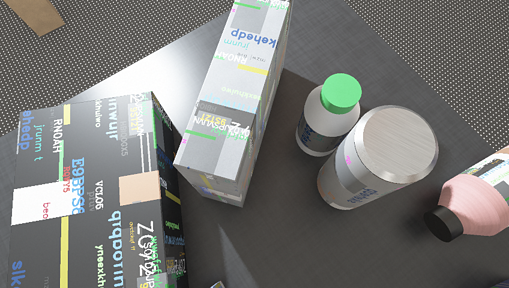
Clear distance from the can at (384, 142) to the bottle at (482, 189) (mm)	47
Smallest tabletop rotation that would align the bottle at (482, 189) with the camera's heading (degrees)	62
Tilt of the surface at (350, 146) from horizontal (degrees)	90
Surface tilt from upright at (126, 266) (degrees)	90
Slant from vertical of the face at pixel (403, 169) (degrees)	90
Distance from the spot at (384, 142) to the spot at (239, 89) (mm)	102
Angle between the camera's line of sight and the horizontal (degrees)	71
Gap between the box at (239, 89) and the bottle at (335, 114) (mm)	33
